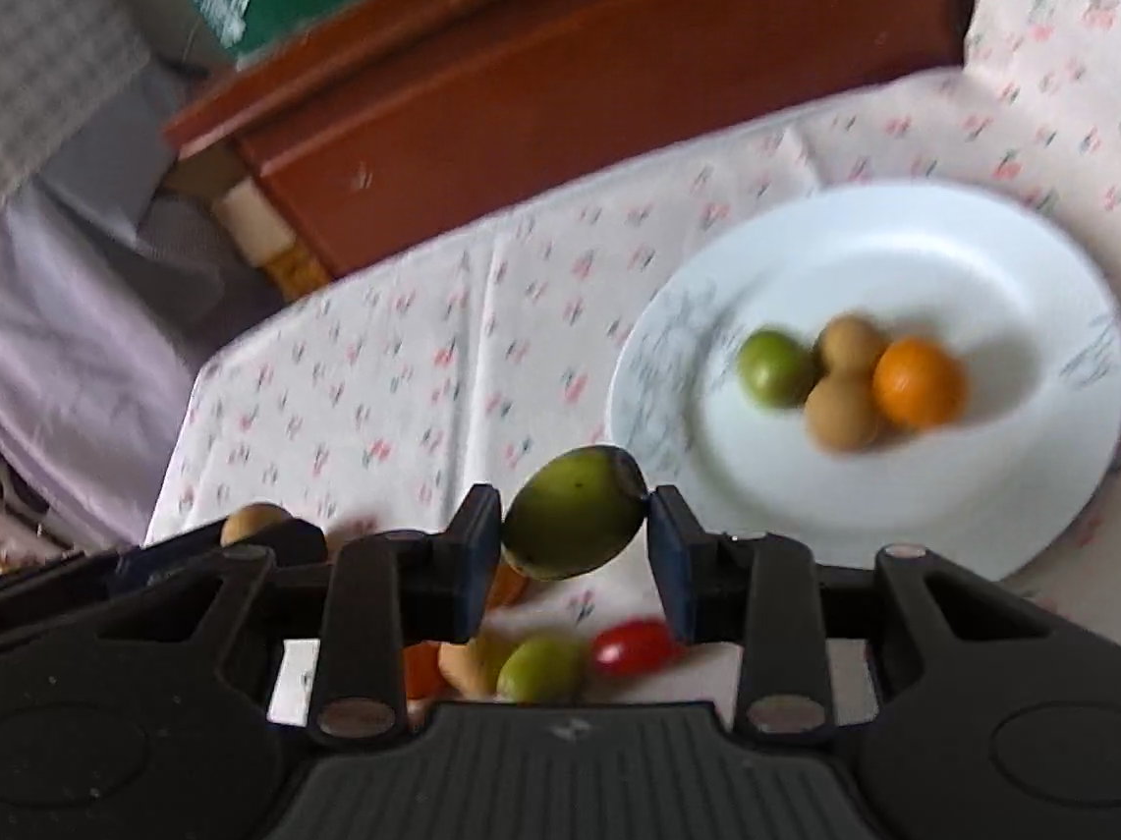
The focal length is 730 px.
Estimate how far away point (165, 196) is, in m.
0.587
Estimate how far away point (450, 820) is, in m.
0.044
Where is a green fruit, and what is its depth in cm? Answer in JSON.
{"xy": [778, 372], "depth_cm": 25.7}
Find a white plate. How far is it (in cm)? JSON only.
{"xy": [970, 270], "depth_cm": 27.1}
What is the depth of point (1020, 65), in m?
0.311
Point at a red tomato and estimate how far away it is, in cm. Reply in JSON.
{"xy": [637, 647], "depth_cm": 22.0}
